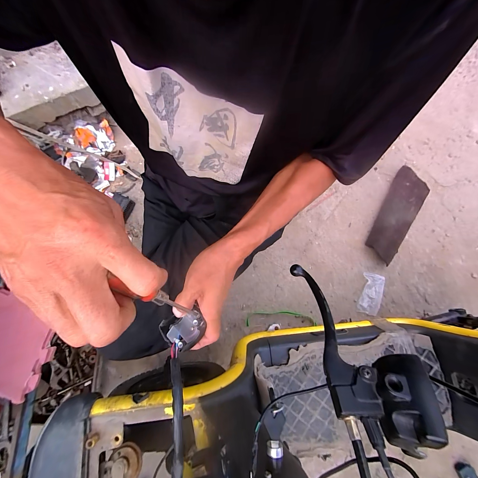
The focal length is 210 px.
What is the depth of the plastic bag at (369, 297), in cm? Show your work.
Edges: (375, 273), (366, 314)
True size ~ 20.6 cm
Apparent size = sqrt((375 - 366)**2 + (314 - 273)**2) = 42 px
Distance from the camera = focal length * true size / apparent size = 210 * 20.6 / 42 = 103.0 cm
